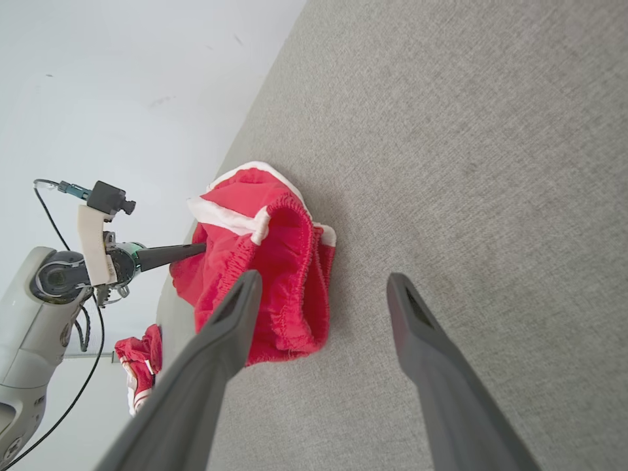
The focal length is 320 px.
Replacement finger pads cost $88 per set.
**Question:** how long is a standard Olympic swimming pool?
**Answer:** 50 metres

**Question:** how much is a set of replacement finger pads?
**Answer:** $88

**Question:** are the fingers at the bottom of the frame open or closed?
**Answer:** Open

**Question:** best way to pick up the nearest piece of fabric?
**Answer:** Pinch a raised fold and lift gently

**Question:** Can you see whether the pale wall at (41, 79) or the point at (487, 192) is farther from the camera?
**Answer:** The pale wall at (41, 79).

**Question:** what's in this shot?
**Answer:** A bunched red cloth with white trim sits on a grey surface in front of two dark gripper fingers, with another robot arm reaching in from the left and more red-and-white fabric behind.

